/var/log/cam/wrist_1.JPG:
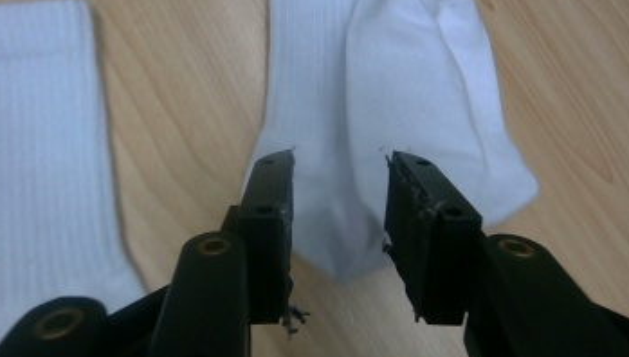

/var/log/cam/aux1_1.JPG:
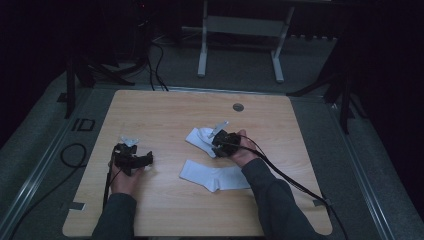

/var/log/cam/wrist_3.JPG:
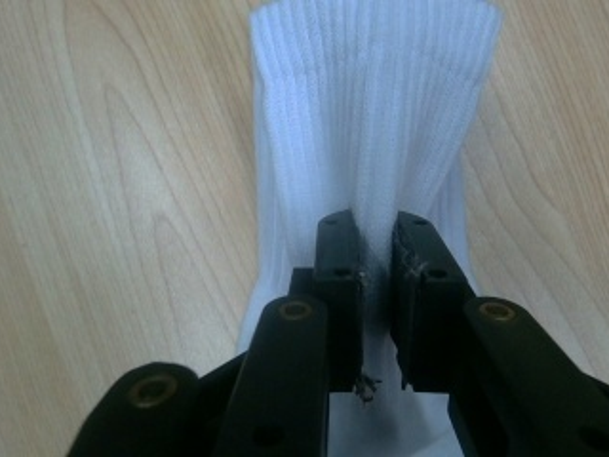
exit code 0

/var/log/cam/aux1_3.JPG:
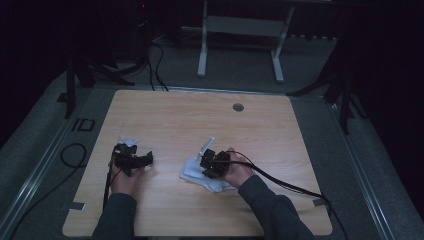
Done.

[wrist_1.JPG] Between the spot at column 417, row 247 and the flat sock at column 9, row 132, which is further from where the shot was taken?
The flat sock at column 9, row 132

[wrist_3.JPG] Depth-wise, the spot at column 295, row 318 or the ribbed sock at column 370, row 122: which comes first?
The spot at column 295, row 318

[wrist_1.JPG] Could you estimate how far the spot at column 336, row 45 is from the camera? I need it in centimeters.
16.2 centimeters

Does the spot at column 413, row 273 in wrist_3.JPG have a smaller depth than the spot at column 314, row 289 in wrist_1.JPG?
Yes

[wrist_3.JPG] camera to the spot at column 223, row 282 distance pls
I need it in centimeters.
14.2 centimeters

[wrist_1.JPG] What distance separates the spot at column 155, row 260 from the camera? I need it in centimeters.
13.2 centimeters

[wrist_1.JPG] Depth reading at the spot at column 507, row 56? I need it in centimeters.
18.6 centimeters

